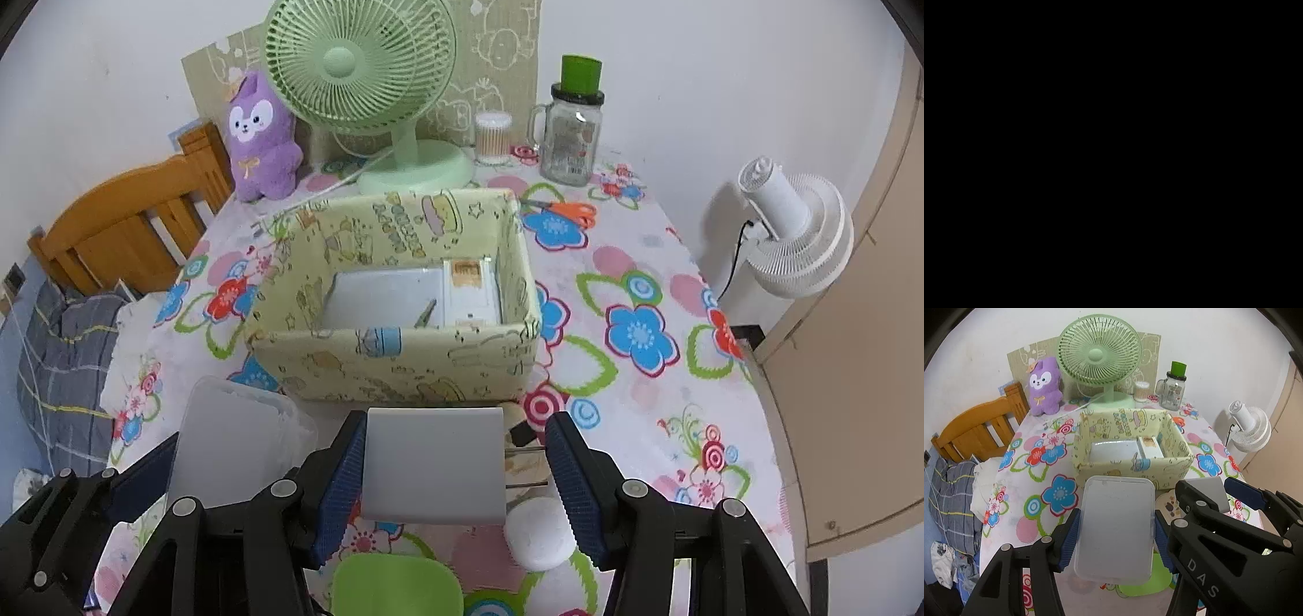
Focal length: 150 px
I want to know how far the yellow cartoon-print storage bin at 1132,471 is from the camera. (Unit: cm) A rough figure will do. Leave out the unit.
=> 22
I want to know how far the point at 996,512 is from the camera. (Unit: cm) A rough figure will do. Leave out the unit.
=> 25
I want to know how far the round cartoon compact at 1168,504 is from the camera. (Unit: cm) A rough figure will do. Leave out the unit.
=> 26
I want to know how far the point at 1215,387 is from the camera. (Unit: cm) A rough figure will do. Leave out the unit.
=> 52
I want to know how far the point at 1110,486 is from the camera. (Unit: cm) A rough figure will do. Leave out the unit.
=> 11
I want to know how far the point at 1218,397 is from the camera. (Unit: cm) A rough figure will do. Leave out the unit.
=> 57
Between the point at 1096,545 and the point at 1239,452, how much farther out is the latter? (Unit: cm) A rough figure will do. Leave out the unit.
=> 86
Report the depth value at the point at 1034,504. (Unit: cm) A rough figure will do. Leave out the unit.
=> 27
